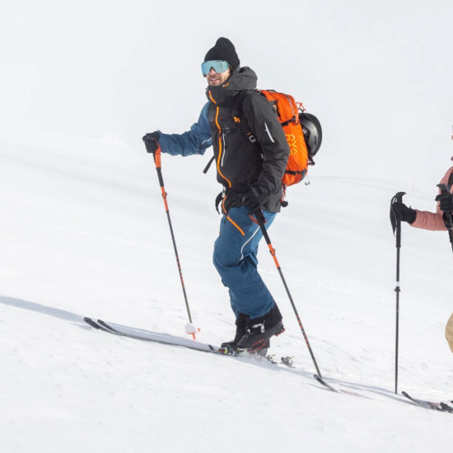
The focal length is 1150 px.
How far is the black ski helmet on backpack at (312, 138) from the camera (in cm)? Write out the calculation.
Endpoints: (303, 112), (314, 156)
Physical size ≈ 35.3 cm
Apparent size = sqrt((314 - 303)^2 + (156 - 112)^2) = 45 px
Distance = focal length * physical size / apparent size = 1150 * 35.3 / 45 = 902.1 cm
